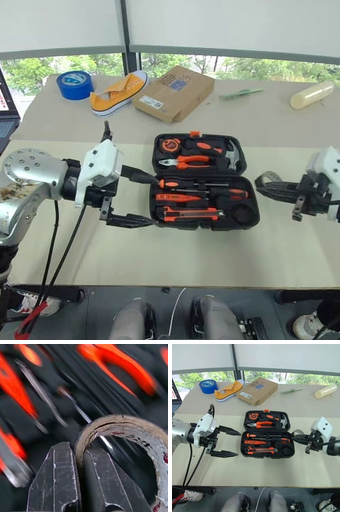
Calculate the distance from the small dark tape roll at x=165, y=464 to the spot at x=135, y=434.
About 0.021 metres, straight-line.
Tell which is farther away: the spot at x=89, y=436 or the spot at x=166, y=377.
I think the spot at x=166, y=377.
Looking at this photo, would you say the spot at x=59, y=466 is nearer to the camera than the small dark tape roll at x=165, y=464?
yep
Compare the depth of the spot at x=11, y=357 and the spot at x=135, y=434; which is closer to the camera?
Closer: the spot at x=135, y=434
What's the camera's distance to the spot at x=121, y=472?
0.076 metres.
